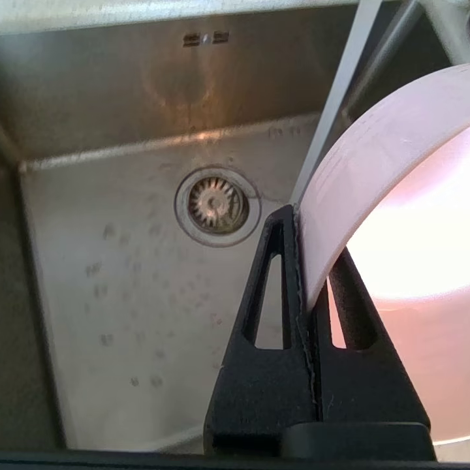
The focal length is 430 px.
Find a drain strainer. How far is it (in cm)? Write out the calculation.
Position in the image: (217, 201)
Edges: (175, 206), (260, 206)
Apparent size = 260 − 175 = 85 px
Physical size ≈ 11.5 cm
Depth = focal length × physical size / apparent size = 430 × 11.5 / 85 = 58.2 cm
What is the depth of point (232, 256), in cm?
55.9
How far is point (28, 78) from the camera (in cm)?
42.5
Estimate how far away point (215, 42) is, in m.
0.452
